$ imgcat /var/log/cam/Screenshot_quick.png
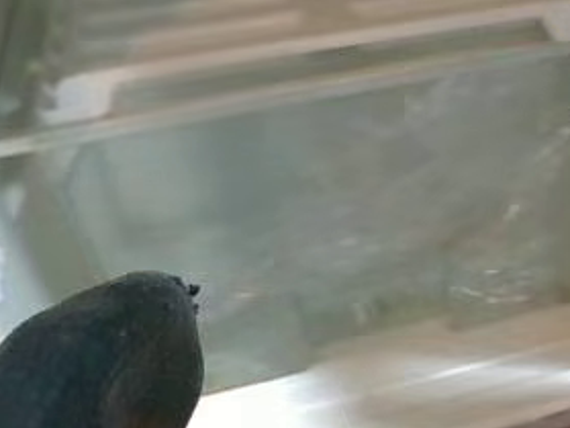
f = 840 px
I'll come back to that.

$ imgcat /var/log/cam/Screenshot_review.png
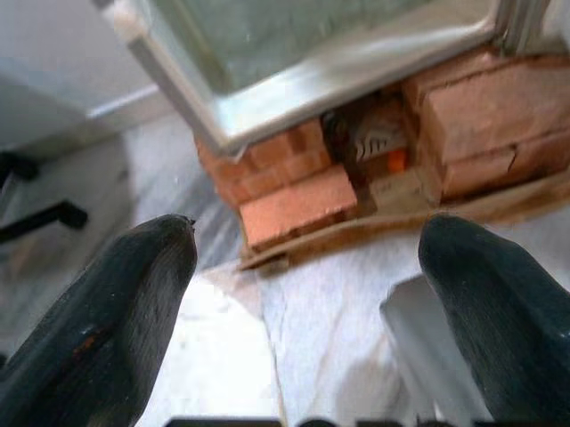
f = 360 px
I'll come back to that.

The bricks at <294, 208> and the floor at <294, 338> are 21.8 centimetres apart.
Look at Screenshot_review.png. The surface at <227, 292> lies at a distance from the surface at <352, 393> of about 27.7 centimetres.
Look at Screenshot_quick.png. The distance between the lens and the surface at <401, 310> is 58.8 centimetres.
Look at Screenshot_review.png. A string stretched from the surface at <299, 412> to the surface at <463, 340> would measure 53.7 centimetres.
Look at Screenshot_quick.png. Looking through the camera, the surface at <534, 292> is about 59.6 centimetres away.
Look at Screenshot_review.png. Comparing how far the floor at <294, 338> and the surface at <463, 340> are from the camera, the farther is the floor at <294, 338>.
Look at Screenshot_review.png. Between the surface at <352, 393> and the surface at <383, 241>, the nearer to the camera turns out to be the surface at <352, 393>.
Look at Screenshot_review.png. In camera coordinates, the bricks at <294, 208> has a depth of 64.0 centimetres.
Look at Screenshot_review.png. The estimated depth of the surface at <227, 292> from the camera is 67.8 centimetres.
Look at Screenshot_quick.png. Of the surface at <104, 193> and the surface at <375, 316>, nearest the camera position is the surface at <104, 193>.
